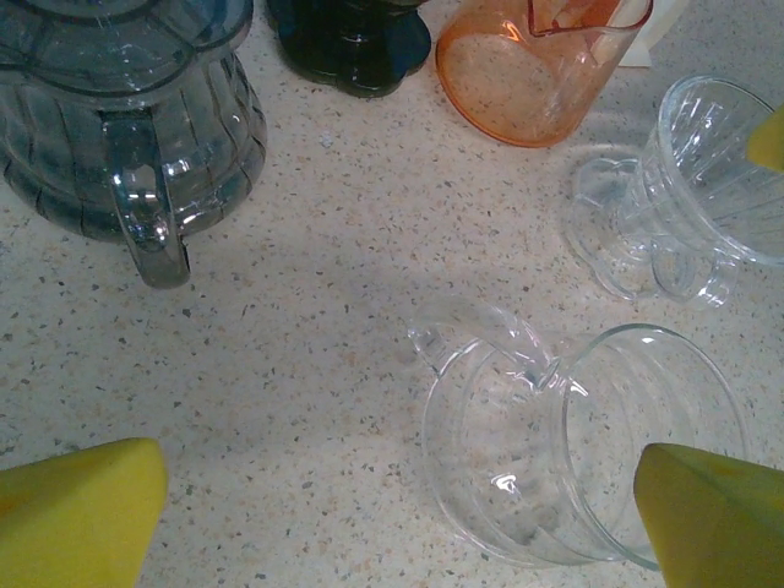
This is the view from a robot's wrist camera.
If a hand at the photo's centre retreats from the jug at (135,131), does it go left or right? right
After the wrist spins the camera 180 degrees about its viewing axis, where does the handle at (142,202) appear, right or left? right
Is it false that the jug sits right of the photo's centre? yes
